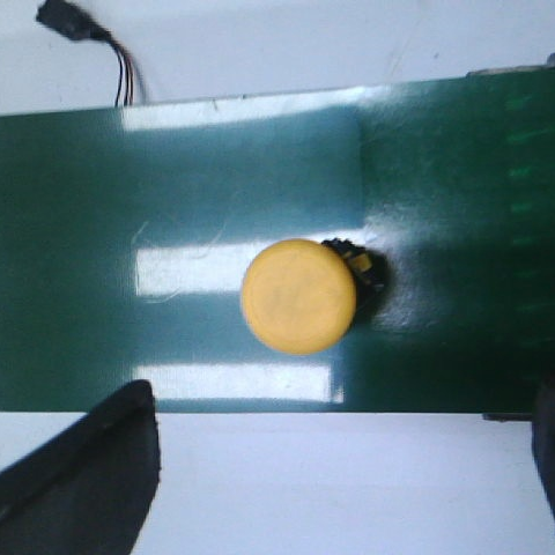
Is the yellow button left or right of the robot hand?
Easy: left.
How much reach is still needed along the approach axis to get level with the yellow button (metres)?
0.068 m more.
